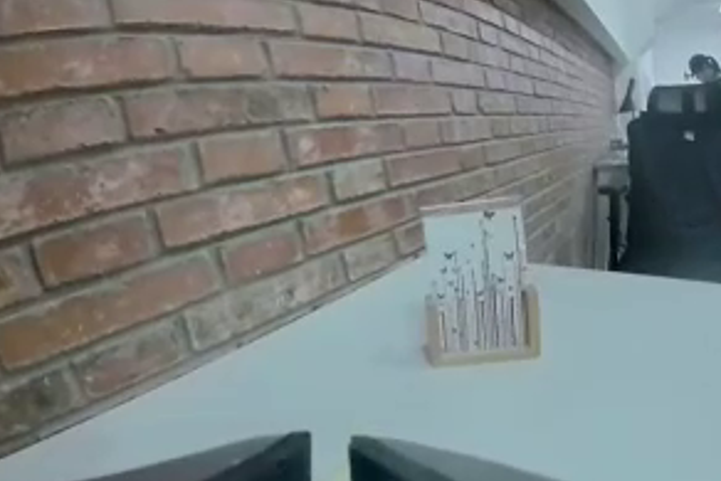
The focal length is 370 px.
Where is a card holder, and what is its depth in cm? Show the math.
Position in the image: (480, 289)
Edge pixels: (429, 283), (530, 280)
Apparent size = √((530 − 429)² + (283 − 280)²) = 101 px
True size ≈ 9.3 cm
Depth = focal length × true size / apparent size = 370 × 9.3 / 101 = 34.1 cm
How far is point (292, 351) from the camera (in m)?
0.40
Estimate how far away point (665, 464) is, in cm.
17.4
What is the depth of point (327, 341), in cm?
41.5
